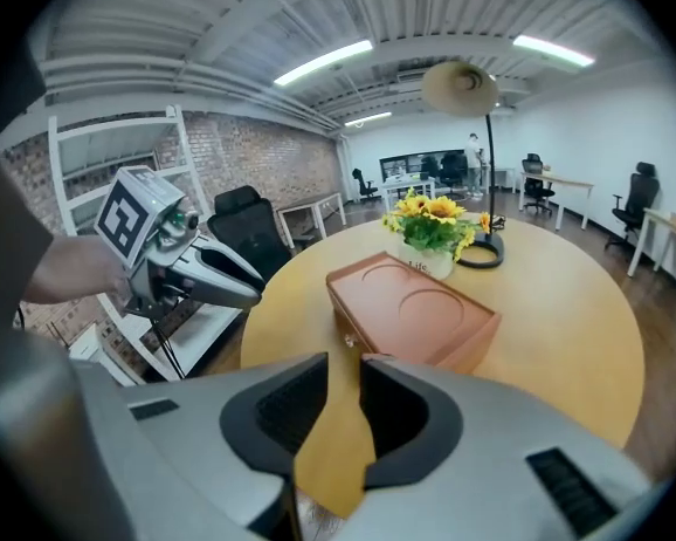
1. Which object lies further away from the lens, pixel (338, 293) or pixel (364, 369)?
pixel (338, 293)
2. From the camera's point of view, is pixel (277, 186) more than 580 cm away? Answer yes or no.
no
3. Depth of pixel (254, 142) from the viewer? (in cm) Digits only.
212.1
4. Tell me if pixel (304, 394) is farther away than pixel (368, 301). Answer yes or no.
no
